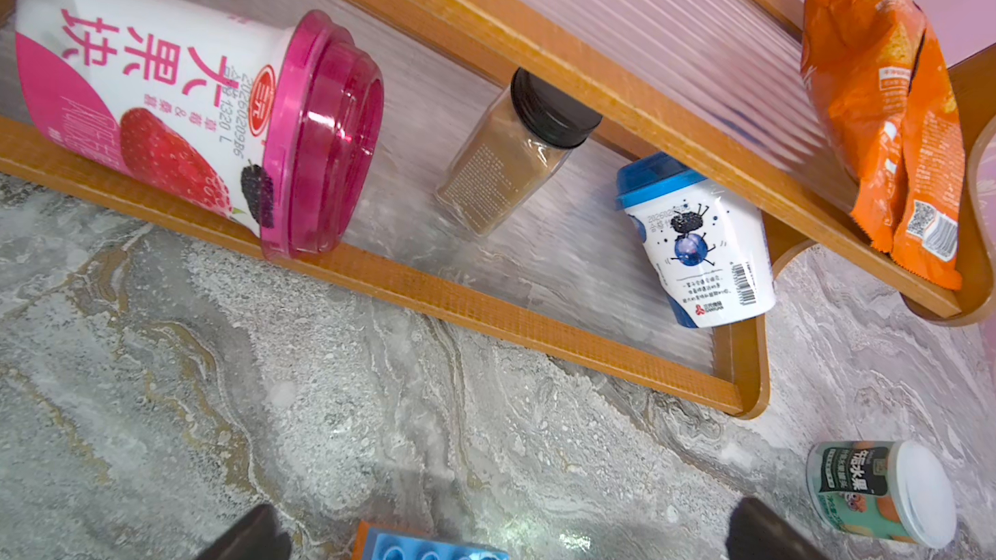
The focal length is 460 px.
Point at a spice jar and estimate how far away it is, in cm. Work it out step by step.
Location: (534, 124)
Edge pixels: (476, 126), (546, 180)
Size in pixels = √((546 − 476)² + (180 − 126)²) = 88 px
Actual size ≈ 4.1 cm
Distance = focal length × actual size / size in pixels = 460 × 4.1 / 88 = 21.4 cm
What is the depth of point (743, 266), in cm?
29.2
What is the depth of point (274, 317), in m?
0.23
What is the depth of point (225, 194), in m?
0.18
